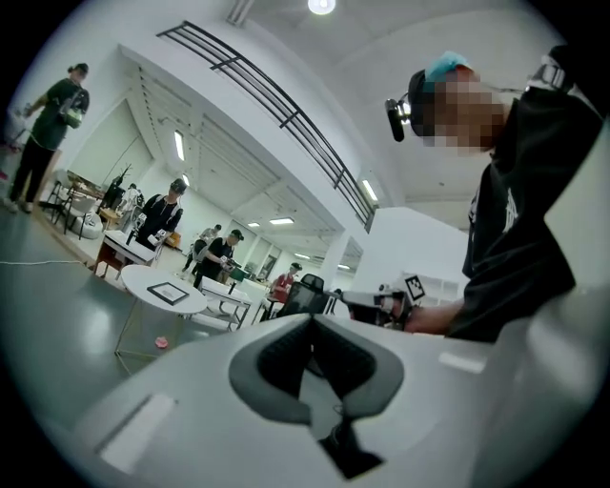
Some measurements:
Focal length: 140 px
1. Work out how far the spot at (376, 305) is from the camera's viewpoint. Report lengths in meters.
0.26 metres
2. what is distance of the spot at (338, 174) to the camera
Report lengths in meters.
2.97 metres
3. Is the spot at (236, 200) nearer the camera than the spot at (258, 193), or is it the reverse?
The spot at (258, 193)
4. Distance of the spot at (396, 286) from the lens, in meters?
0.28 metres
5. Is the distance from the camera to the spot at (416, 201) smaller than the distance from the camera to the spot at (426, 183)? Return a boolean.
False
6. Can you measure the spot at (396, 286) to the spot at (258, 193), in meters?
4.04 metres
